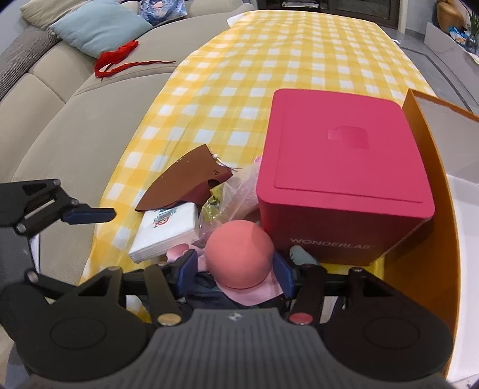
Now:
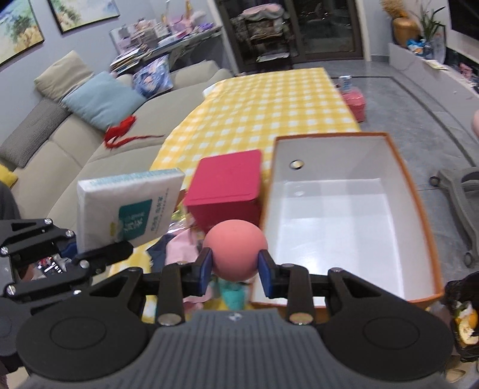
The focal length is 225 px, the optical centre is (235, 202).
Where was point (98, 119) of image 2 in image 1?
[91, 45]
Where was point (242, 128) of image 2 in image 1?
[295, 63]
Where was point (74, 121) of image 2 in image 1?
[63, 48]
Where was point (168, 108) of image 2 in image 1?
[180, 34]
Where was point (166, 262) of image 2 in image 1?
hidden
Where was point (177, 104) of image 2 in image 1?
[193, 30]
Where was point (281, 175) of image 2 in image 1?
hidden
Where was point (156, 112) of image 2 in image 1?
[164, 37]
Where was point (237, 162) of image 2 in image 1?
[365, 114]
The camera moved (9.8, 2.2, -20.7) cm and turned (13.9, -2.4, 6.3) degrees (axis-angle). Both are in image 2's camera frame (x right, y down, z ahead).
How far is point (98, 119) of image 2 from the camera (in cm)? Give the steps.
Match in image 1: (91, 45)
Lens distortion: too large to triangulate
Depth ≈ 103.8 cm
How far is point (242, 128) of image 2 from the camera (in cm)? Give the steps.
Match in image 1: (295, 63)
Lens distortion: too large to triangulate
Depth ≈ 66.7 cm
